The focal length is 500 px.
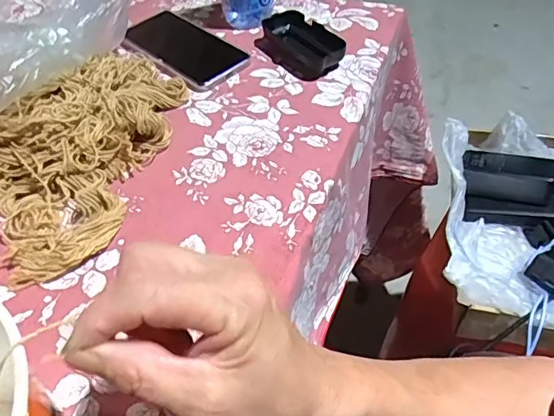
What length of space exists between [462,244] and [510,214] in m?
0.135

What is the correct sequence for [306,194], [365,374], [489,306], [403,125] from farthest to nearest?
[403,125] → [489,306] → [306,194] → [365,374]

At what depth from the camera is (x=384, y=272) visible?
3.531 ft

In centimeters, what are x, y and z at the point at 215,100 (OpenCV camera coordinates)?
(-6.7, -11.6, 53.9)

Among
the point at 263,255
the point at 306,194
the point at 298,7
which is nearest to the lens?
the point at 263,255

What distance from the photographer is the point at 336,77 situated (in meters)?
0.548

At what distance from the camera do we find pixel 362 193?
1.974ft

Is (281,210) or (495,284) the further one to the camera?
(495,284)

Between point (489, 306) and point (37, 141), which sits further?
point (489, 306)

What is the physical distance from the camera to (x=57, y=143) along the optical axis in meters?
0.451

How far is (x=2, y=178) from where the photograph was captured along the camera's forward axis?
453 millimetres

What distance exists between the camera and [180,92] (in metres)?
0.531

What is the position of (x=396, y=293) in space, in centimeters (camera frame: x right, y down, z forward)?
(29.2, 20.8, 122.0)

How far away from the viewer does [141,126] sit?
1.529 ft

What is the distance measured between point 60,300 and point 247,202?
167mm

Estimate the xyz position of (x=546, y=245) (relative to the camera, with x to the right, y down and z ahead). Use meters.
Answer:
(0.373, 0.052, 0.688)

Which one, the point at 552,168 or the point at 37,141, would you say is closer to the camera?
the point at 37,141

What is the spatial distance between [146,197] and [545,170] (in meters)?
0.563

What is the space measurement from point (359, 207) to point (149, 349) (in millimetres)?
427

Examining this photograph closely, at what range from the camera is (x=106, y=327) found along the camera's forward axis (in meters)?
0.204

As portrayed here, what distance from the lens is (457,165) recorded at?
73.7 cm

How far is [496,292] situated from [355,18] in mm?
378

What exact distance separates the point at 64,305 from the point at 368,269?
77.7 cm
